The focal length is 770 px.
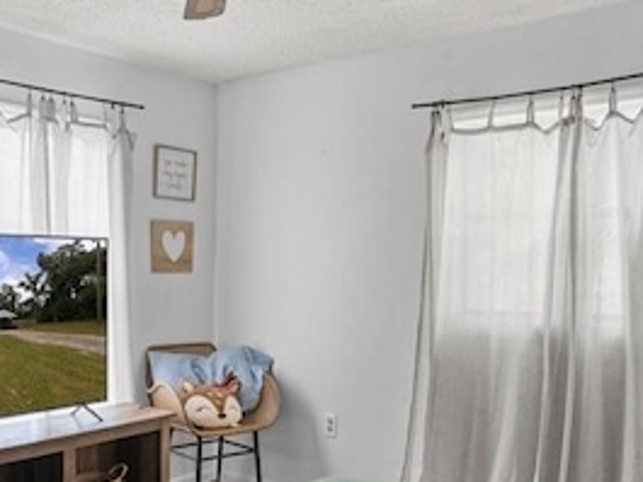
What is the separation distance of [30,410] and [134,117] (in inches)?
68.3

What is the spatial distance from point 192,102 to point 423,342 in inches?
81.2

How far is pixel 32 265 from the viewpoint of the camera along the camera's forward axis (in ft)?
11.3

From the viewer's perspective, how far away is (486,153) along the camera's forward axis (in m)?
3.71

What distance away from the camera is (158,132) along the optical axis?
4.49 m

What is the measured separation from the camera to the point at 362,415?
4172mm

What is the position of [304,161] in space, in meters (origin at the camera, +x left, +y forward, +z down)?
(0.10, 4.45, -0.46)

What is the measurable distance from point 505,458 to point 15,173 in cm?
267

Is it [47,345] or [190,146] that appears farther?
[190,146]

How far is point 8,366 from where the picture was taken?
3353mm

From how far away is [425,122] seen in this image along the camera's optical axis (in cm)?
398

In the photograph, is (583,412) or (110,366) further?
(110,366)

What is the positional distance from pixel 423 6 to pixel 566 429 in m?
1.94

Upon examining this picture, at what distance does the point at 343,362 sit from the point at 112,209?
150cm

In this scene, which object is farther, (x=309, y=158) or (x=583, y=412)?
(x=309, y=158)

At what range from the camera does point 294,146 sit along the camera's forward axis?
4500 mm

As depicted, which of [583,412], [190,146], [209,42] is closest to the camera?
[583,412]

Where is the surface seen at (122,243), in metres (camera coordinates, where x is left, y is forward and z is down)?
(1.07, 4.17, 0.01)

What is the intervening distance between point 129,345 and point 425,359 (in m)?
1.61

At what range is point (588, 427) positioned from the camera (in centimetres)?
326

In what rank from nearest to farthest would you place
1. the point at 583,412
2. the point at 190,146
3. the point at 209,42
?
the point at 583,412 → the point at 209,42 → the point at 190,146

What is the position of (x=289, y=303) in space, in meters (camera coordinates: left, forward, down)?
(0.18, 4.49, 0.37)

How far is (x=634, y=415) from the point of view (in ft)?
10.3
